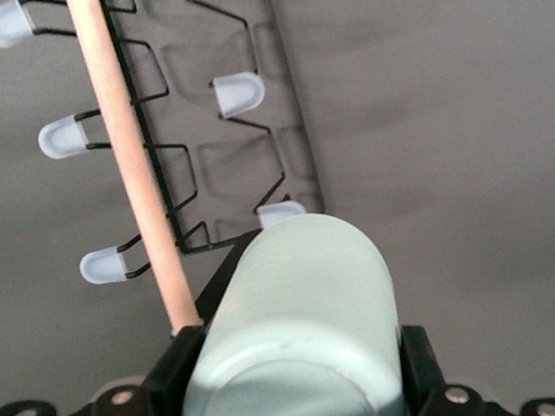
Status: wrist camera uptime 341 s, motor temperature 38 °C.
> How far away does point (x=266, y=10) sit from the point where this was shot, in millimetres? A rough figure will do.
382 mm
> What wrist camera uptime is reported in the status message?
341 s
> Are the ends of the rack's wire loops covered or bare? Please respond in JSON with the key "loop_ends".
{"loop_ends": "covered"}
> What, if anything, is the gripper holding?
The gripper is holding a pale mint-green cup.
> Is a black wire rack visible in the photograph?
Yes, it is.
